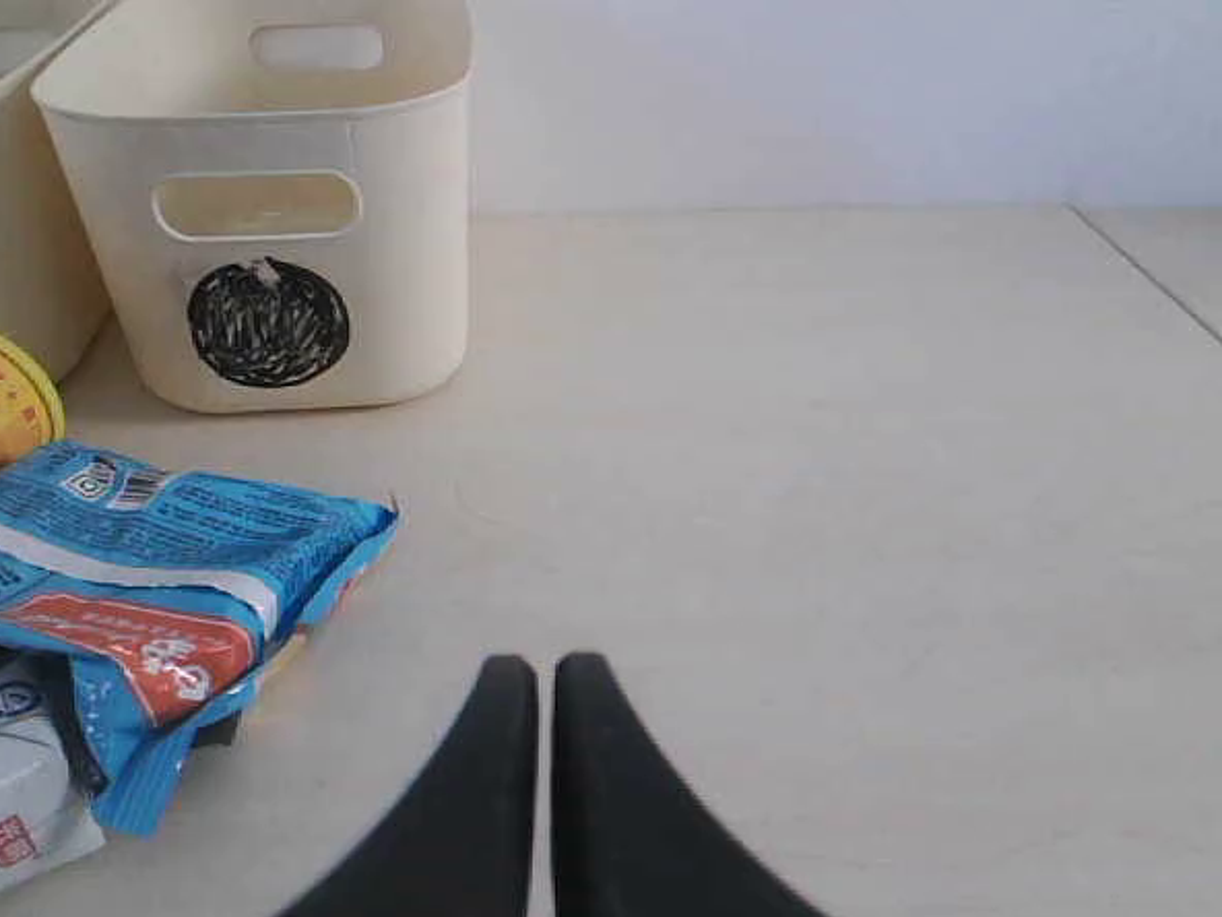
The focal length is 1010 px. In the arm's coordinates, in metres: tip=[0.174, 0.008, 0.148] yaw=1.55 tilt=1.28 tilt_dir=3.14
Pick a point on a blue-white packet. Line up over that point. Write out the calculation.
Blue-white packet: at (131, 599)
Spot straight below the gripper: below the picture
Gap right in the picture ≈ -0.131 m
Gap up in the picture ≈ 0.142 m
Picture right, in the arm's axes = (cos(yaw), sin(yaw)) = (cos(1.55), sin(1.55)) = (0.021, 1.000)
Picture up, in the arm's axes = (-sin(yaw), cos(yaw)) = (-1.000, 0.021)
Move = gap right × picture right + gap up × picture up = -0.131 × (0.021, 1.000) + 0.142 × (-1.000, 0.021) = (-0.145, -0.128) m
New position = tip + move = (0.174, 0.008) + (-0.145, -0.128) = (0.029, -0.120) m
Distance to move = √((-0.145)² + (-0.128)²) = 0.193 m
Lined up before the move (within 0.02 m)? 0.193 ≥ 0.02, so no
